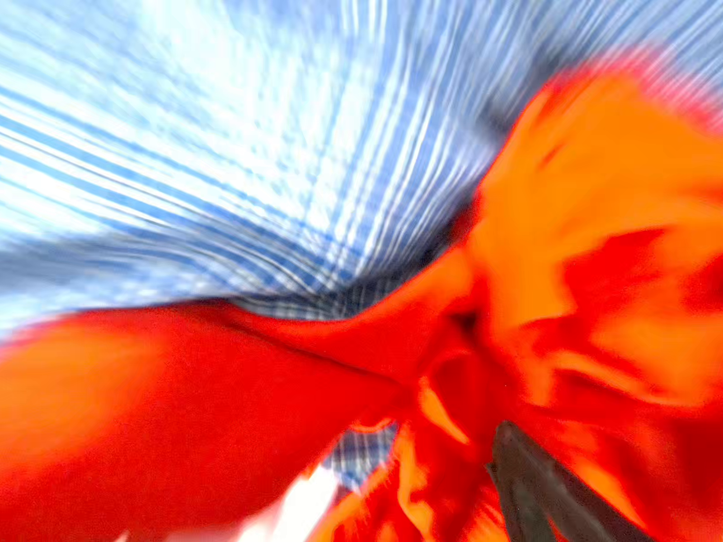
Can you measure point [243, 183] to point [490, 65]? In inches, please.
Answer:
~3.3 in
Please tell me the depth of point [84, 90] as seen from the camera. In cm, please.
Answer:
~6.1 cm
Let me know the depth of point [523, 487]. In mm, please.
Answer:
~86 mm
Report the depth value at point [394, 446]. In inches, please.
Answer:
~4.5 in
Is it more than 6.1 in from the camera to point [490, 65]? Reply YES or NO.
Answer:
NO
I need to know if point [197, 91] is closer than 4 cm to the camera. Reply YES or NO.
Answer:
NO
